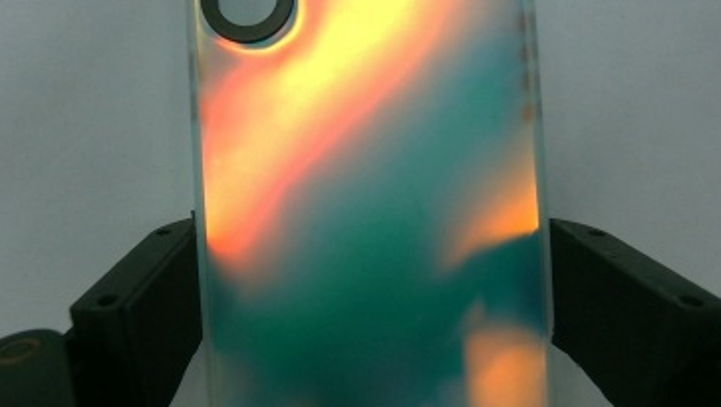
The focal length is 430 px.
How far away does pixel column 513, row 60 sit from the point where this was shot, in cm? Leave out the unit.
8.7
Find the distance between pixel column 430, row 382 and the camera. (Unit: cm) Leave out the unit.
8.4
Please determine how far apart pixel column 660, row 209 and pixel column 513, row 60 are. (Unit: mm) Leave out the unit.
55
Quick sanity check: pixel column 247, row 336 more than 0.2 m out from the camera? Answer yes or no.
No
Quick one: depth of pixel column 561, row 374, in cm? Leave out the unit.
9.2
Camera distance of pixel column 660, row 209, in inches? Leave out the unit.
4.2
